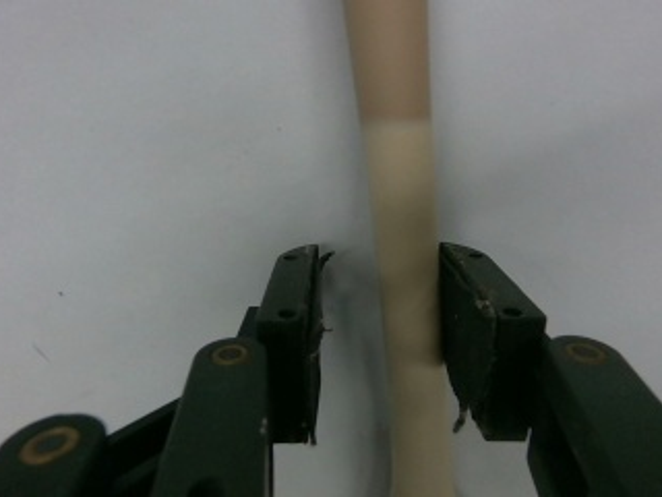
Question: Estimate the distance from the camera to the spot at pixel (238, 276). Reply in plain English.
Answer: In this image, the depth of the spot at pixel (238, 276) is roughly 0.107 metres.

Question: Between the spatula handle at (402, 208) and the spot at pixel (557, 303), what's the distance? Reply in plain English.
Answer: A string stretched from the spatula handle at (402, 208) to the spot at pixel (557, 303) would measure 0.057 metres.

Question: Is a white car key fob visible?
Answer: no

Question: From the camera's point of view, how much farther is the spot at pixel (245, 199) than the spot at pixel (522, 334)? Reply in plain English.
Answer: Along the optical axis, the spot at pixel (245, 199) lies beyond the spot at pixel (522, 334) by 0.035 metres.

